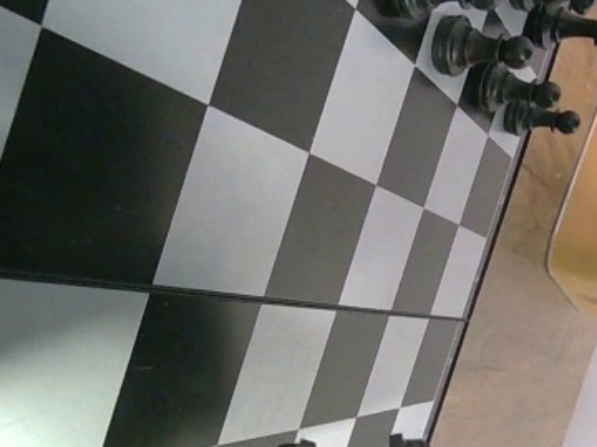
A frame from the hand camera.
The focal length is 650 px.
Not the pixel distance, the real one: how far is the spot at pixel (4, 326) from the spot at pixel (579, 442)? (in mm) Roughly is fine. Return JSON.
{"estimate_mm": 718}
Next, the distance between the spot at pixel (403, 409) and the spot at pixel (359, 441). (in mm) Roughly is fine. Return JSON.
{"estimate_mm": 29}
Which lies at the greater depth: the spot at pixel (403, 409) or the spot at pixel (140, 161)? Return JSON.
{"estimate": "spot at pixel (403, 409)"}
